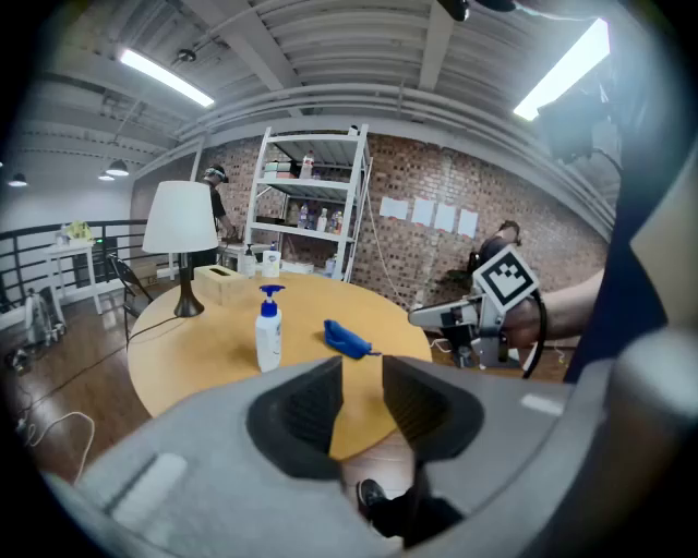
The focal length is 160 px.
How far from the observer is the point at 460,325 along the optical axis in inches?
8.22

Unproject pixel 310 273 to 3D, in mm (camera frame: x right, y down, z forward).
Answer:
(-452, -32, 1550)

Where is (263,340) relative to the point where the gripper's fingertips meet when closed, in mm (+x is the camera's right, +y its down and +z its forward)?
(-173, 60, 146)

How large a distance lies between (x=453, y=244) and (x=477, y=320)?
179.8 centimetres

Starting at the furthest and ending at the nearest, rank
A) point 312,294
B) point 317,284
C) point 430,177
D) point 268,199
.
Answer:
point 268,199 → point 430,177 → point 317,284 → point 312,294

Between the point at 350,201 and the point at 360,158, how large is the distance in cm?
35.2

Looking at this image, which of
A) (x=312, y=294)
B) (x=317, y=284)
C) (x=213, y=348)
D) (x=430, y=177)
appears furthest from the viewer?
(x=430, y=177)

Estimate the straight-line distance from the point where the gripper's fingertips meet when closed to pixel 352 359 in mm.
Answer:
293

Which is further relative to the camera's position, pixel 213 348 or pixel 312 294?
pixel 312 294

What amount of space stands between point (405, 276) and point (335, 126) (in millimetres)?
2035

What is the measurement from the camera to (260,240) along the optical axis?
1984 millimetres

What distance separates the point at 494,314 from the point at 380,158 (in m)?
2.013

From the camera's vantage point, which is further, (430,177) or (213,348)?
(430,177)

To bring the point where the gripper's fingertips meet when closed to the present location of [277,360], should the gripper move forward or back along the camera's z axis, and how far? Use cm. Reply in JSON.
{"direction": "forward", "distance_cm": 16.8}

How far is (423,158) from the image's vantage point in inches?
61.66

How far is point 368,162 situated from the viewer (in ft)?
5.157

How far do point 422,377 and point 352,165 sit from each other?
6.669ft

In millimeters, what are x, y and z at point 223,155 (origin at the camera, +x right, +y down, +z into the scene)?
(-2175, -1968, 1855)

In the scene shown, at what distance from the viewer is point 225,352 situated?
27.9 centimetres

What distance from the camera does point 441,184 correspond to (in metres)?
1.594

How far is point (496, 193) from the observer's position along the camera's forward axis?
151.0 centimetres

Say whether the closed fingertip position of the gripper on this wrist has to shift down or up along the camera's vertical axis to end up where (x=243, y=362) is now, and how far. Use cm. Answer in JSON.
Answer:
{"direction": "down", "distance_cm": 12.2}

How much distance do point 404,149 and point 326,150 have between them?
2.931 feet

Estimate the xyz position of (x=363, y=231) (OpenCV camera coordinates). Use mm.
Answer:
(73, -497, 1786)

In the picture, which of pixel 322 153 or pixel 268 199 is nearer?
pixel 322 153

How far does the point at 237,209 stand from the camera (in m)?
1.982

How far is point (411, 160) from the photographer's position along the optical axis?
62.51 inches
